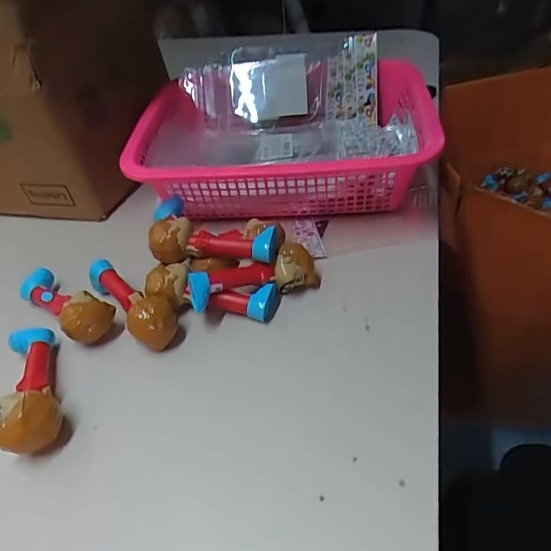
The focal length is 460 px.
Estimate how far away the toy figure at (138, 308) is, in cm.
44.2
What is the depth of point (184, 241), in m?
0.43
